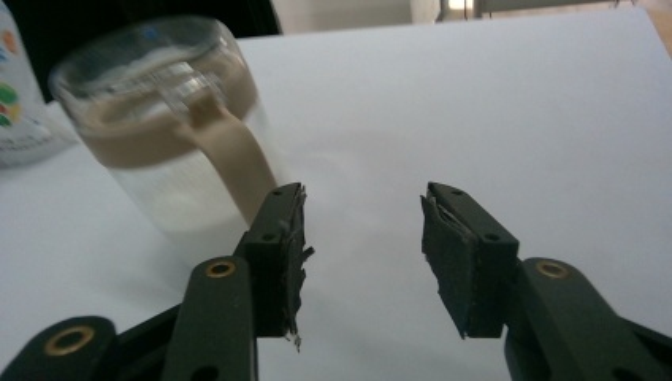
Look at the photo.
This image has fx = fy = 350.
the spot at pixel (110, 211) depth value (centimeters) ... 26.1
the spot at pixel (395, 127) behind the jug at (167, 135) (depth) (centimeters) ... 13.5
nearer the camera, the spot at pixel (565, 37) or the spot at pixel (550, 227) ... spot at pixel (550, 227)
the spot at pixel (354, 78)/the spot at pixel (94, 138) closer to camera ... spot at pixel (94, 138)
distance camera to the spot at pixel (397, 234) (centimeters) ... 18.6
point-to-point distance the jug at (167, 135)–the spot at pixel (110, 211) (centimeters) ... 17.5
the spot at pixel (397, 234) → the spot at pixel (565, 37) length (centimeters) ... 27.6
line length the spot at pixel (94, 138) to the spot at pixel (354, 78) (centimeters) ... 25.8
